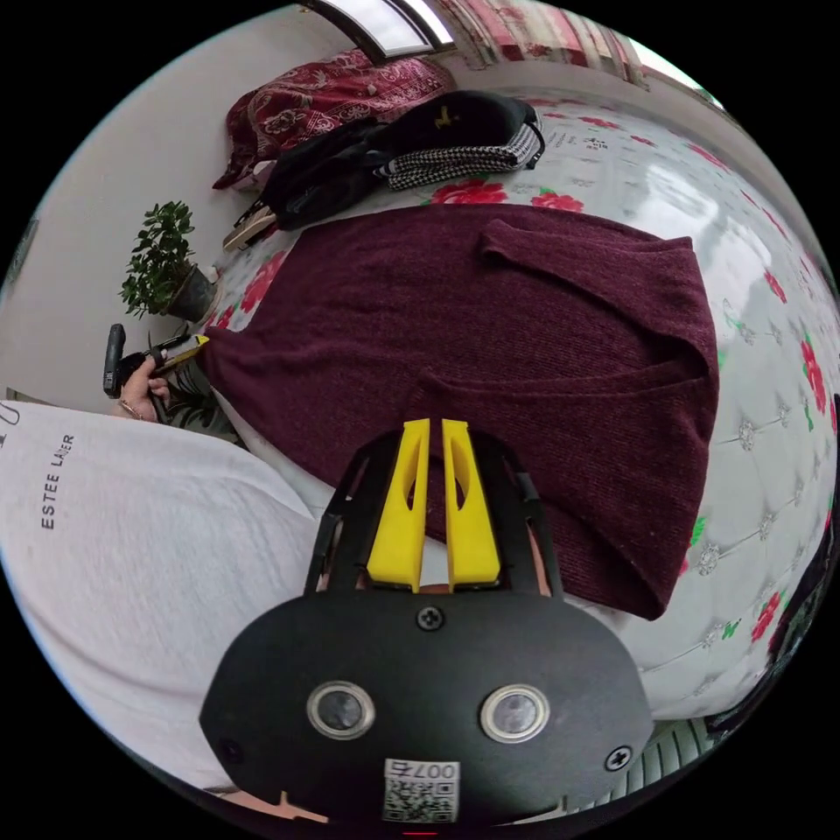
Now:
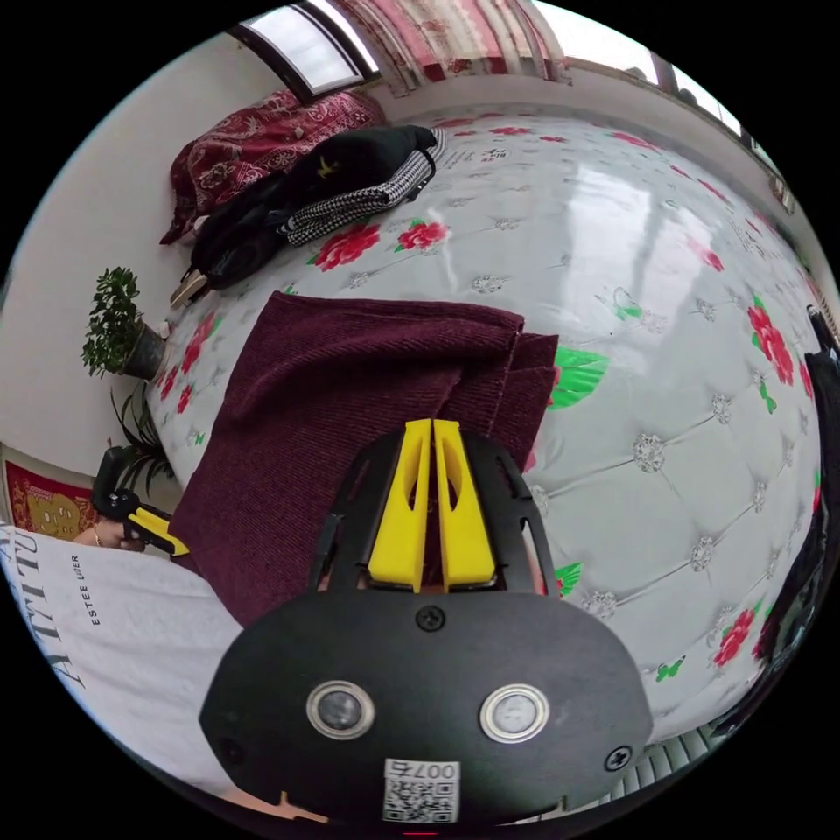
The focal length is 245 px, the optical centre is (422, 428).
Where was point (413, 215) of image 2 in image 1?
[540, 183]
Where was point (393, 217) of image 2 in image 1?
[516, 180]
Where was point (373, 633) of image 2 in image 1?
on the gripper
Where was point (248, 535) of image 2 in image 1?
hidden
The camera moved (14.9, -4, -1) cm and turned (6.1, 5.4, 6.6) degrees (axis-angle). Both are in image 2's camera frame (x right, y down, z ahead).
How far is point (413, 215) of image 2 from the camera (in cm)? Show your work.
Same point in image 1: (540, 183)
Lens distortion: too large to triangulate
Depth: about 35.2 cm
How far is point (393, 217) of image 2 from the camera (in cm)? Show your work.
Same point in image 1: (516, 180)
Lens distortion: too large to triangulate
Depth: about 36.8 cm
